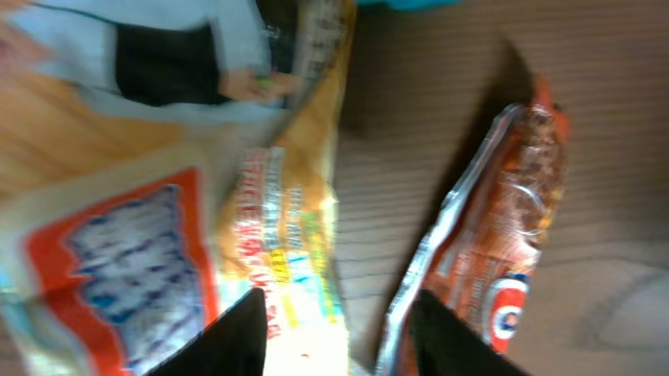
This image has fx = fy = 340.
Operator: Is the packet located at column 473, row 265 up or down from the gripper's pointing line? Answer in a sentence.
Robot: In the end effector's frame, pointing straight at the packet located at column 473, row 265 requires the gripper to move down.
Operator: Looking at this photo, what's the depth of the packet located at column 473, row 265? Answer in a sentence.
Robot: The distance between the lens and the packet located at column 473, row 265 is 143 millimeters.
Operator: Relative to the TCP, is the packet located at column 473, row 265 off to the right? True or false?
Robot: true
